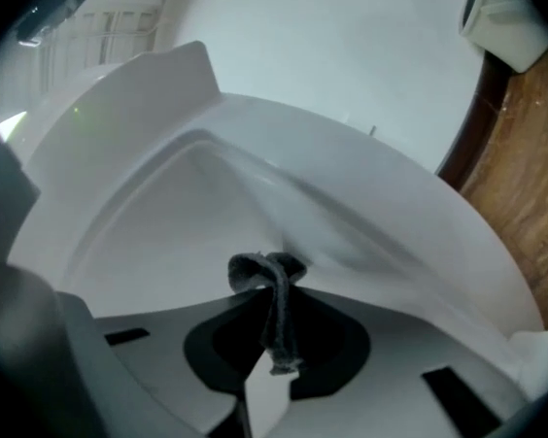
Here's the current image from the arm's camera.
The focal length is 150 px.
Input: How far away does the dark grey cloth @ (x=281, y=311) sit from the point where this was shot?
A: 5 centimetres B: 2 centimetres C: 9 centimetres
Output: C
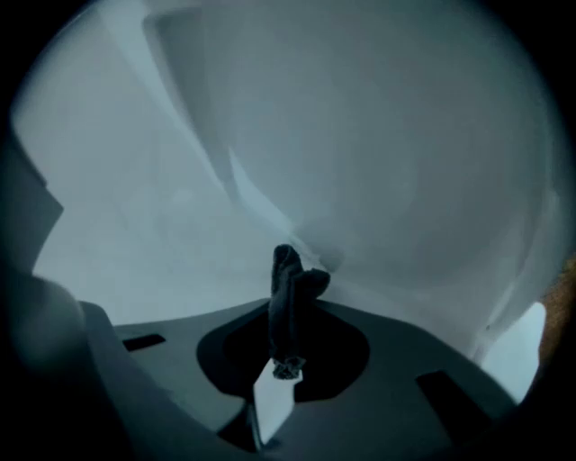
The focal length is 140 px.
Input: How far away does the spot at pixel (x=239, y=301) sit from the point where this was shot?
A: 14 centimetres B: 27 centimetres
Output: A
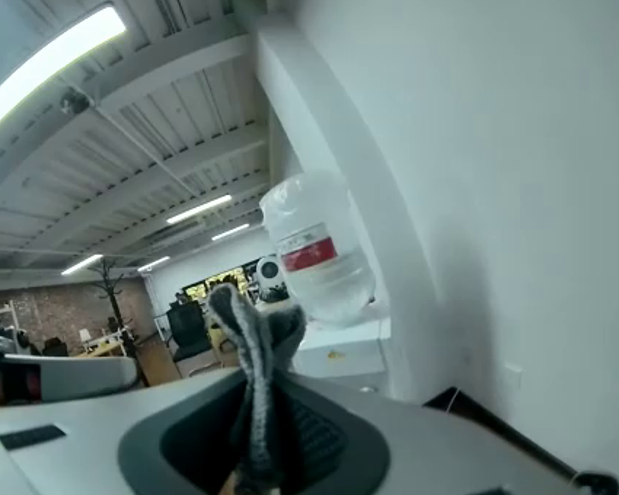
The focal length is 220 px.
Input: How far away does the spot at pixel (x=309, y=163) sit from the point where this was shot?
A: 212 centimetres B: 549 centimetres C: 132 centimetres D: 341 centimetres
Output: C
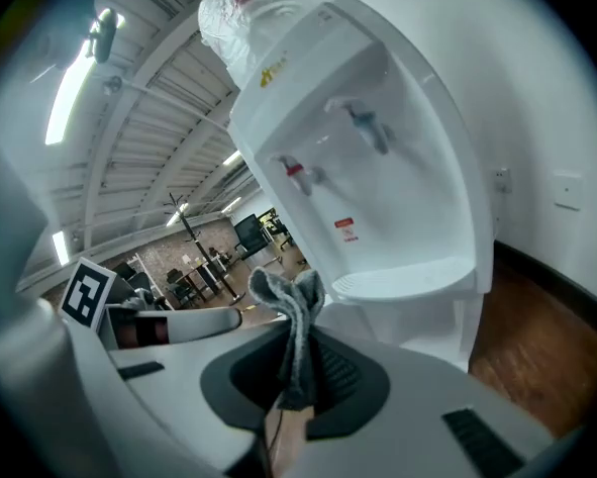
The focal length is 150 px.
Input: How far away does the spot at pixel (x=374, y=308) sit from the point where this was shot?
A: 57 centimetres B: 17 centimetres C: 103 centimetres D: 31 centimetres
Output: D
